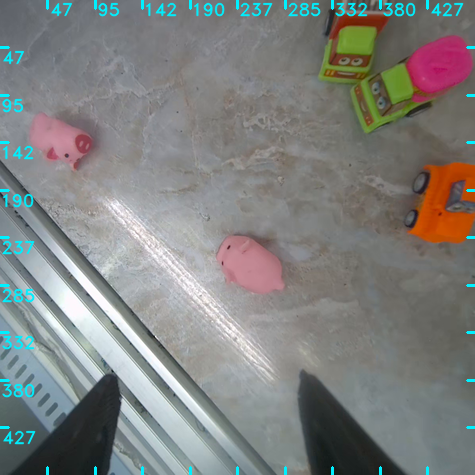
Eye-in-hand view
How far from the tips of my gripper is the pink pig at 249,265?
Approximately 9.2 centimetres.

